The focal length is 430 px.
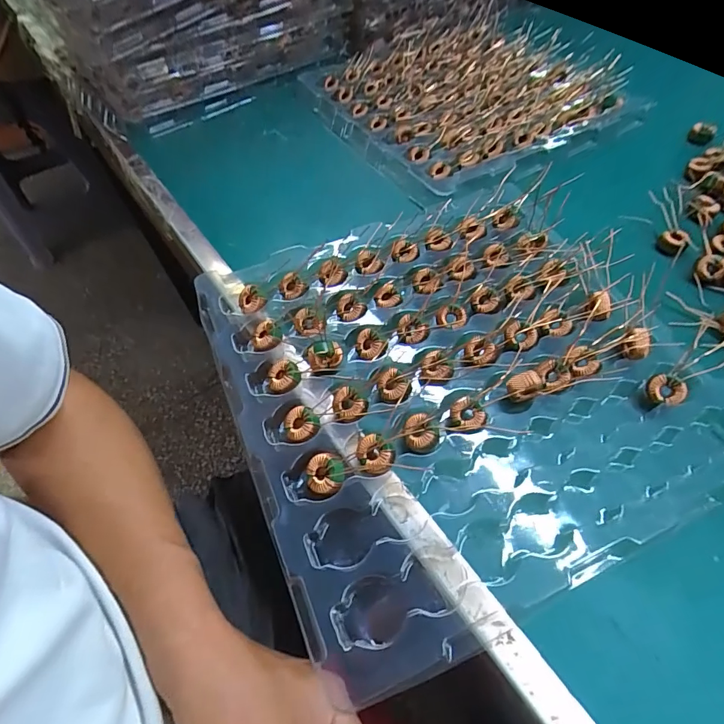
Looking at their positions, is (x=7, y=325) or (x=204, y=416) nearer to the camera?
(x=7, y=325)

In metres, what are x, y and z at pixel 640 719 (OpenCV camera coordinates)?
(0.133, 0.170, 0.200)

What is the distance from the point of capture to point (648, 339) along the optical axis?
28.1 centimetres

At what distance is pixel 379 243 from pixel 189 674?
30.5cm

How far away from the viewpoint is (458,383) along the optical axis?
0.278 metres

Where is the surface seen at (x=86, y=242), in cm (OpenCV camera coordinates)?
(-94.1, -40.7, 151.3)

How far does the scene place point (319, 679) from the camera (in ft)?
0.802

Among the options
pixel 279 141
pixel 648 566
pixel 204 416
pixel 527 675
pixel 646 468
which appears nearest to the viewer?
pixel 527 675

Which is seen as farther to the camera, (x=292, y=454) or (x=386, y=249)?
(x=386, y=249)

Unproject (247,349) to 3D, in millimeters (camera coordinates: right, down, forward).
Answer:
(-79, -8, 303)

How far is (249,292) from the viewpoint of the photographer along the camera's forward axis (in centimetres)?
32.3

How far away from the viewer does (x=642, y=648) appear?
0.214m

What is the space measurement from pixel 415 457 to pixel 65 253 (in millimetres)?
1761

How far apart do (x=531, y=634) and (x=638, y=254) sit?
12.97 inches

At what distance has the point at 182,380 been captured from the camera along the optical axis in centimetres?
117.5

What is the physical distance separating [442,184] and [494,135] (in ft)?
0.318

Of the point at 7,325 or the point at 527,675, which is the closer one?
the point at 527,675

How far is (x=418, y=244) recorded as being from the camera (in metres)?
0.355

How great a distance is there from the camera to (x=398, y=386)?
0.280m

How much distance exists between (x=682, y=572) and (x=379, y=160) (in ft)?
1.389

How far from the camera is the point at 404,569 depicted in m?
0.224

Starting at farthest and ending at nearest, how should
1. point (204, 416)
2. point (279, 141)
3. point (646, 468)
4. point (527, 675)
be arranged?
point (204, 416) → point (279, 141) → point (646, 468) → point (527, 675)

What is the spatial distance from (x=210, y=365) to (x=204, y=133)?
76.2 centimetres
